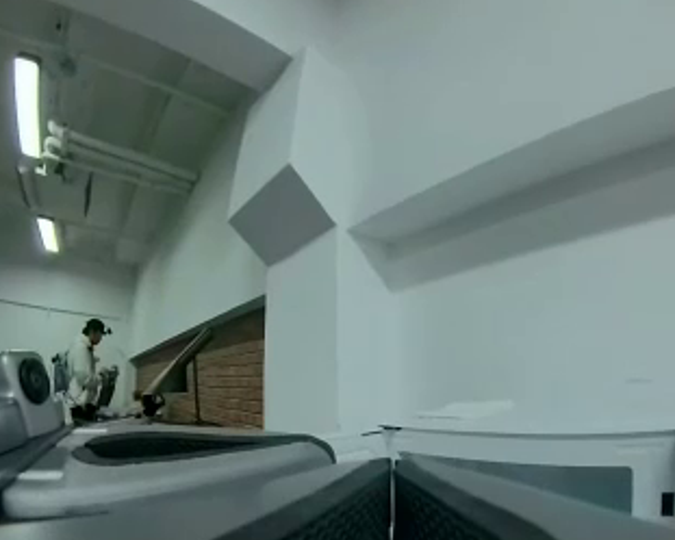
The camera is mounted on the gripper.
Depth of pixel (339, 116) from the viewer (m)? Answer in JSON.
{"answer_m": 0.999}
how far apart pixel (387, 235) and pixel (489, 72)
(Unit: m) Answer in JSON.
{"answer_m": 0.491}
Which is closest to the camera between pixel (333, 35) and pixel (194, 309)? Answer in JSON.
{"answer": "pixel (333, 35)"}
